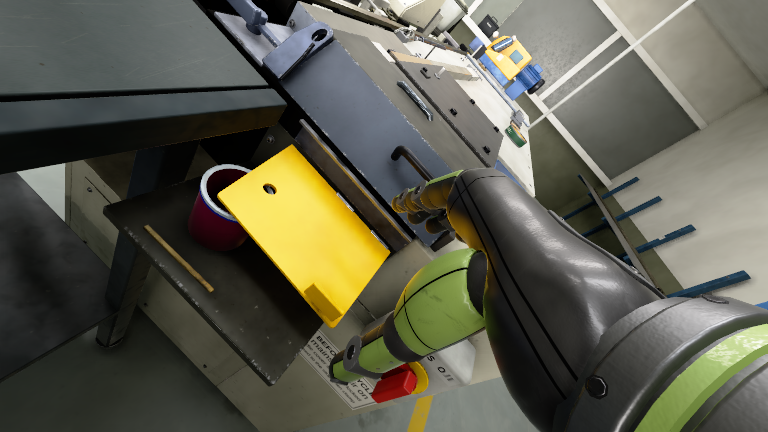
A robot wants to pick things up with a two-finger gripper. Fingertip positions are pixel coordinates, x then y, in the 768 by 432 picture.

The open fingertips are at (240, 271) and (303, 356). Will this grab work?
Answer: No

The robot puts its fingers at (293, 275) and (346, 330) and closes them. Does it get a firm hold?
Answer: Yes

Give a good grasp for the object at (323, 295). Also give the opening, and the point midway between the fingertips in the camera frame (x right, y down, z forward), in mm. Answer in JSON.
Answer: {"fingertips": [[305, 324], [331, 285]], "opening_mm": 43, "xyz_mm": [-53, 72, 238]}

